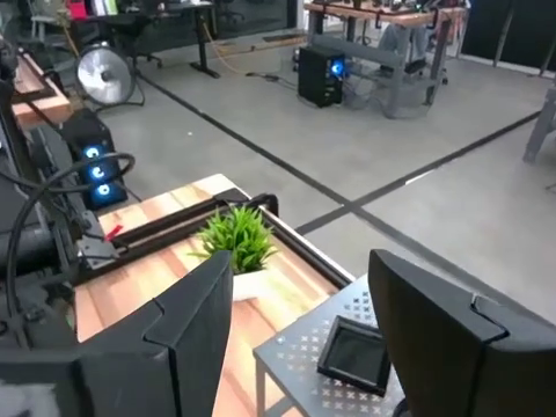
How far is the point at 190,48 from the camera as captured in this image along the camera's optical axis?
507.2 cm

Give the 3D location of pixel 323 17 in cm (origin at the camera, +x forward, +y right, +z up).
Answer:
(366.6, 44.6, 186.3)

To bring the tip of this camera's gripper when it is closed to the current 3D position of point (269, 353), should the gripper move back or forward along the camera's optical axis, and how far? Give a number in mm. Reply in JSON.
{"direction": "forward", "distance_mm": 274}

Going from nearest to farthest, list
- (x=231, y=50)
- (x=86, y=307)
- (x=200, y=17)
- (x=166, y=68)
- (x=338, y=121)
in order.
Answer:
(x=86, y=307)
(x=338, y=121)
(x=200, y=17)
(x=166, y=68)
(x=231, y=50)

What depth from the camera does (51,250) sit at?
350 millimetres

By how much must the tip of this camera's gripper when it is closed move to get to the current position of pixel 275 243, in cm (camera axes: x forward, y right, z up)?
(65.0, -1.5, -5.3)

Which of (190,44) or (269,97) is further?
(190,44)

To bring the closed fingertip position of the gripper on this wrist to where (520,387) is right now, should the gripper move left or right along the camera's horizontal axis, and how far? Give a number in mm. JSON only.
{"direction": "right", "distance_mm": 25}

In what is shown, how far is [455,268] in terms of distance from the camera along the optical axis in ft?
6.182

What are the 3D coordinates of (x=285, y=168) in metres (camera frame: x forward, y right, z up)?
(2.714, 0.053, 0.287)

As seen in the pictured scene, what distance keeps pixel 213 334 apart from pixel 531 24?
5345 mm

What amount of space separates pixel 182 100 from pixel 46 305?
384.7 centimetres

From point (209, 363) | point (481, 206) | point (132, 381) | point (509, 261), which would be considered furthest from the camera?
point (481, 206)

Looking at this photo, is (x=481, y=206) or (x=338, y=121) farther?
(x=338, y=121)

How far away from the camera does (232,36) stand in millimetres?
5285

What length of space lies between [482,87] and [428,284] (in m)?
4.762

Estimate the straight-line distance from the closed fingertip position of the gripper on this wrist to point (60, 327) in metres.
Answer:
0.272

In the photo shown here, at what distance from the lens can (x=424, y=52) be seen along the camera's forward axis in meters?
3.548

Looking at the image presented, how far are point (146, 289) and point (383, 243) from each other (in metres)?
1.597

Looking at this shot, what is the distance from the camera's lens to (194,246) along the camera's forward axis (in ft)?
2.473

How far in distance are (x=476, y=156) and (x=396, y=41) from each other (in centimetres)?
122.1

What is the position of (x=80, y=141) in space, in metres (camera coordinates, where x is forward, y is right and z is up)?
(2.027, -1.074, 0.362)

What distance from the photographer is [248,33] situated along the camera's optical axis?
17.605 ft

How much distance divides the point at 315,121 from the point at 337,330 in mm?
3152

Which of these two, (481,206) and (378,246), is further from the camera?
(481,206)

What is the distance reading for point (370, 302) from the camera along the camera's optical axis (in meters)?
0.437

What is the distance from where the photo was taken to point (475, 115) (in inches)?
136.53
